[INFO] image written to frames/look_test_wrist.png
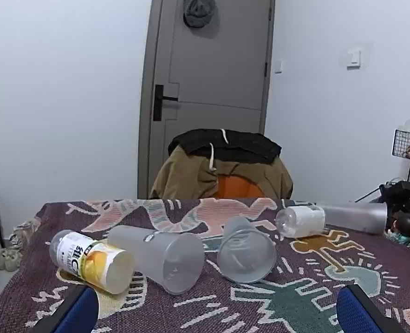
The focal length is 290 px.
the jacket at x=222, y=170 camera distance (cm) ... 126.5
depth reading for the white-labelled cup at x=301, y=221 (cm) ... 55.2
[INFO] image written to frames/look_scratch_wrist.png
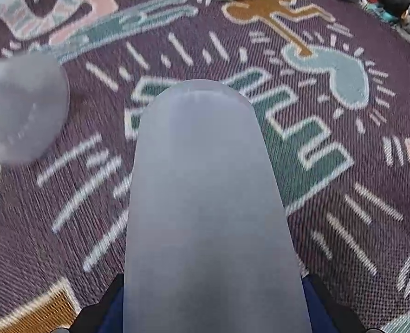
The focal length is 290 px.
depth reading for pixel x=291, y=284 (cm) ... 9.7
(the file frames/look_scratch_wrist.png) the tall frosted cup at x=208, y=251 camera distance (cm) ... 9.7
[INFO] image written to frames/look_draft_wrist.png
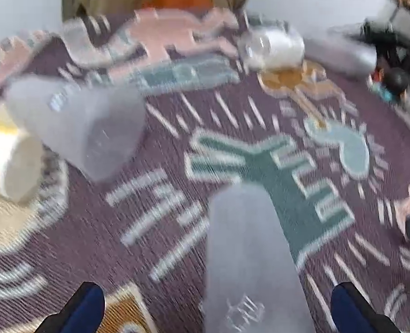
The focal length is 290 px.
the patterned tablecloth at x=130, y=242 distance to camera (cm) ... 22.5
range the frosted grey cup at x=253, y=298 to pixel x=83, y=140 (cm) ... 18.3
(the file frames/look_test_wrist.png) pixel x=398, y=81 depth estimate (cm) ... 94.9
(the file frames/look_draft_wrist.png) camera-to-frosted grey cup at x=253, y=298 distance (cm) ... 21.1
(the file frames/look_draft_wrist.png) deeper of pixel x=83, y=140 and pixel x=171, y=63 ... pixel x=171, y=63
